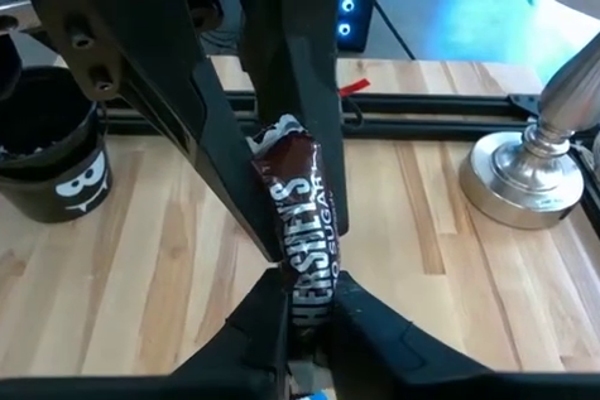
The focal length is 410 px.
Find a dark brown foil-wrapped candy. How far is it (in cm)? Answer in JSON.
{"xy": [288, 163], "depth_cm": 9.6}
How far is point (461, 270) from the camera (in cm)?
43.1
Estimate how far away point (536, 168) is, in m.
0.445
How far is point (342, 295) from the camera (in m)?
0.088
